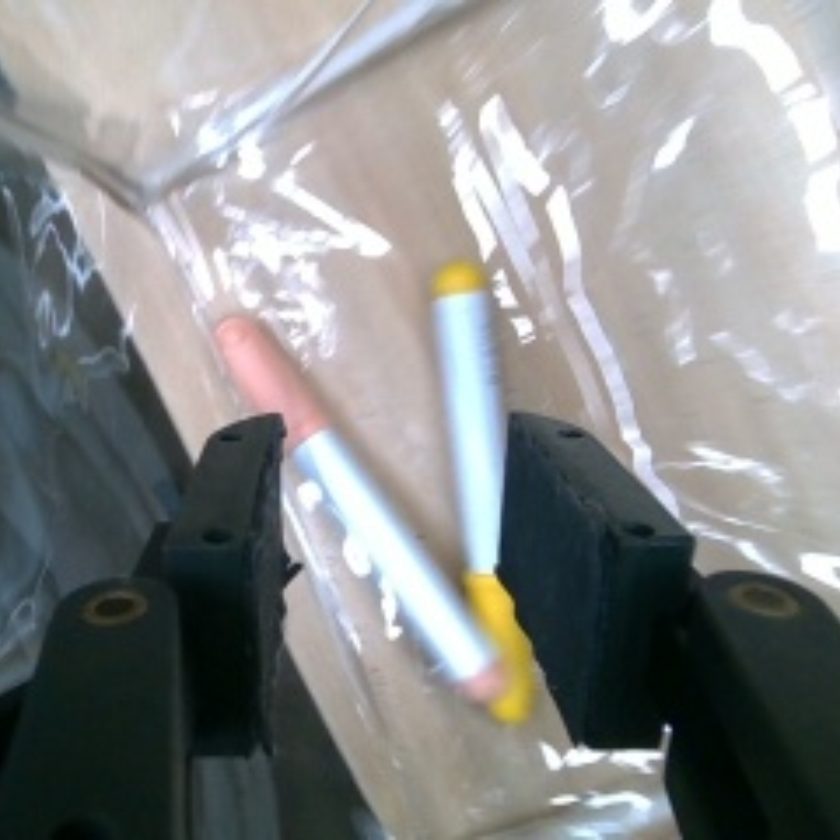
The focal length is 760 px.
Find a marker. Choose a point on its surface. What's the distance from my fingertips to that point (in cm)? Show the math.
Where the fingertips would meet: at (391, 464), depth ≈ 11.2 cm
Marker: at (267, 379), depth ≈ 23.8 cm
Ahead = object depth - fingertip depth = 23.8 - 11.2 = 12.6 cm
Right of the fingertips ≈ -2.8 cm
Down from the fingertips ≈ -1.9 cm
Total distance = √(ahead² + right² + down²) = √(12.6² + (-2.8)² + (-1.9)²) = 13.0 cm
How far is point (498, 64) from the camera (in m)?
0.225
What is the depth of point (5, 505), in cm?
27.9
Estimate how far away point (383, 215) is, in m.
0.234
